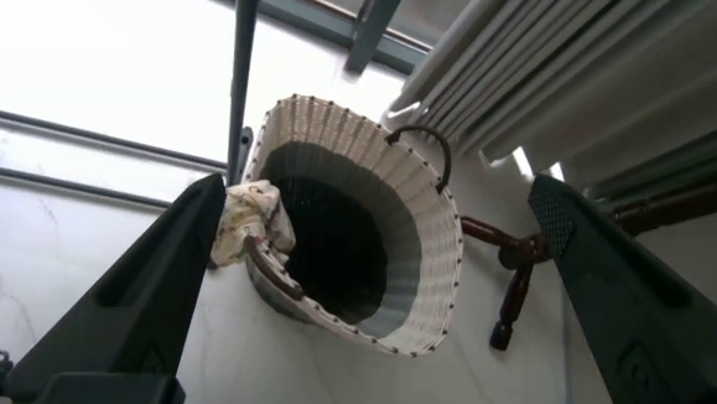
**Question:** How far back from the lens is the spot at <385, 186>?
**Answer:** Around 0.905 metres.

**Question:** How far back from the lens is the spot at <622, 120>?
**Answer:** Around 1.088 metres.

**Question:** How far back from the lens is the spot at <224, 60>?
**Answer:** Around 1.206 metres.

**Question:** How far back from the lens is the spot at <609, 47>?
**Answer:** Around 0.928 metres.

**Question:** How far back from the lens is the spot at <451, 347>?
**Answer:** Around 1.186 metres.

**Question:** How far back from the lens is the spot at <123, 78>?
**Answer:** Around 1.096 metres.

